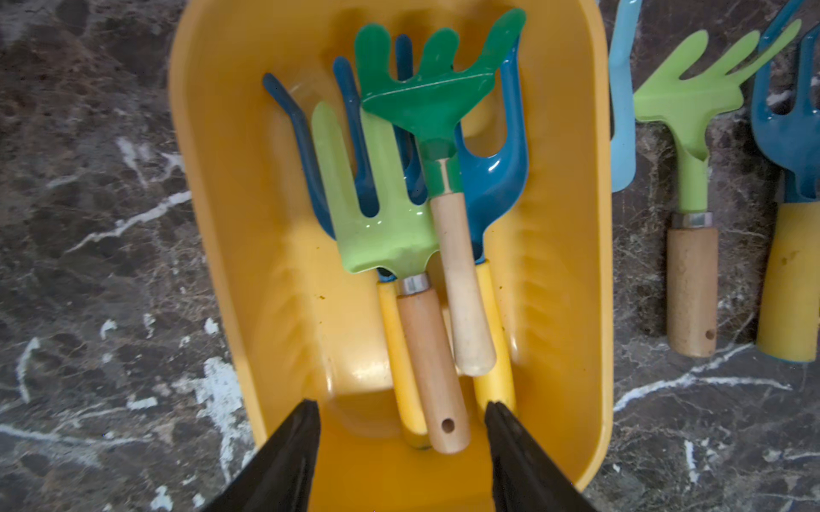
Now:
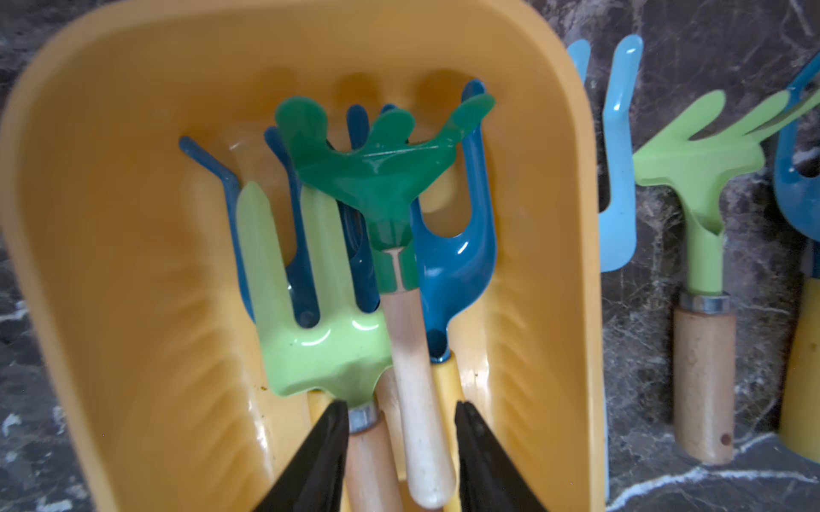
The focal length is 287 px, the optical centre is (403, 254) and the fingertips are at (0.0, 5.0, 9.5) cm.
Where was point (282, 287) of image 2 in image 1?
[349, 187]
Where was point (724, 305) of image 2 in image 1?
[709, 219]
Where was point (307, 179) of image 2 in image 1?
[369, 106]
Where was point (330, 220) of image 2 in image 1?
[386, 141]
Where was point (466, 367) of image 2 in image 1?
[496, 275]
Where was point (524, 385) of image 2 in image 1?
[546, 283]
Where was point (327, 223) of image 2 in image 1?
[383, 143]
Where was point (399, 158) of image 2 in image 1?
[445, 86]
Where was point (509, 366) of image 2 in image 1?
[532, 275]
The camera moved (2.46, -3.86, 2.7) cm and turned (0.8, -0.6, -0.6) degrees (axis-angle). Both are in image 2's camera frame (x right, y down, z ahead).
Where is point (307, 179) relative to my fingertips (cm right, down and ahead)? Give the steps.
In image 1: (369, 106)
Lens distortion: small, but non-square pixels can throw off triangulation
Estimated depth ≈ 10.2 cm
Right of the camera ≈ -3.4 cm
Down from the camera ≈ -2.5 cm
From the fingertips = (right, down, depth) - fingertips = (-3.4, -2.5, 10.2) - (0.0, 5.0, 9.5) = (-3.4, -7.5, 0.7) cm
Would the fingertips close on that exact spot? no
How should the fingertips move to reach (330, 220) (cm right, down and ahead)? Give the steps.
In image 1: (386, 141)
Lens distortion: small
Without the rotation = (386, 141) rotated by (-0.8, 0.6, 0.6) degrees = (390, 146)
Parallax in y = 146 - 220 = -74 px
Pixels from centre = 146 - 254 = -108 px
Depth = (focal length * move down - pixels from centre * move ahead) / parallax = (287 * (-3.86) - (-108) * 2.7) / (-74) = (-1107.82 - (-291.6)) / (-74) = -816.22 / (-74) = 11.0 cm
Right of the camera = (x - centre x) * depth / focal length = (330 - 403) * 11.0 / 287 = -2.8 cm
Down from the camera = (y - centre y) * depth / focal length = (220 - 254) * 11.0 / 287 = -1.3 cm
From the fingertips = (right, down, depth) - fingertips = (-2.8, -1.3, 11.0) - (0.0, 5.0, 9.5) = (-2.8, -6.3, 1.5) cm
Would the fingertips close on that exact spot? no
